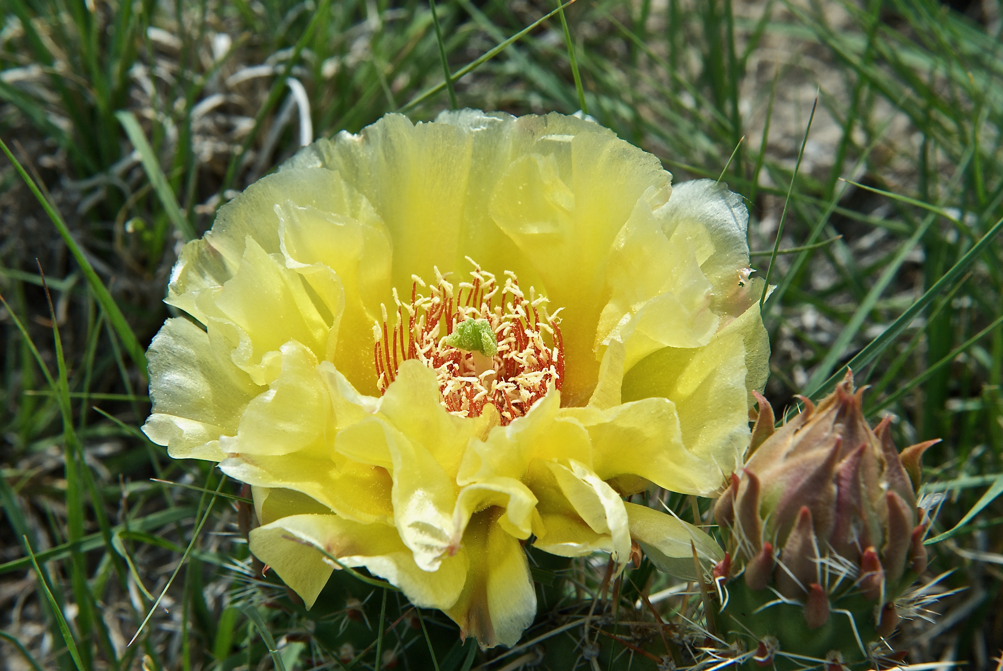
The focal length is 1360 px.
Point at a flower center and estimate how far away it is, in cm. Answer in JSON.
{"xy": [475, 342], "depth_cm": 18.2}
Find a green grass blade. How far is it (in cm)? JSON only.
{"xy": [787, 202], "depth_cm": 18.2}
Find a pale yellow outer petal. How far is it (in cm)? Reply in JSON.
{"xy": [574, 227], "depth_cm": 18.2}
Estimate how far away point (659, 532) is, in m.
0.16
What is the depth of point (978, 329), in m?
0.25
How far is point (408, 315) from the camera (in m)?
0.20
